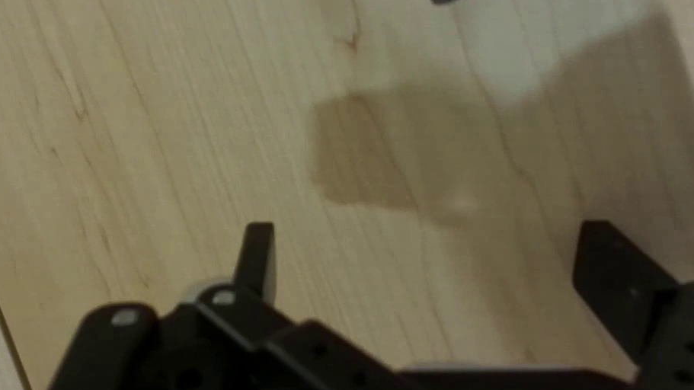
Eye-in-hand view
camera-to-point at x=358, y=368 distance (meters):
0.09
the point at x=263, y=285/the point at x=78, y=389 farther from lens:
point at x=263, y=285
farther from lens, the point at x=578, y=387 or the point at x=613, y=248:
point at x=613, y=248
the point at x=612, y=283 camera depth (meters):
0.14
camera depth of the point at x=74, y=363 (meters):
0.09
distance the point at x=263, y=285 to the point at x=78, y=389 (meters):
0.05
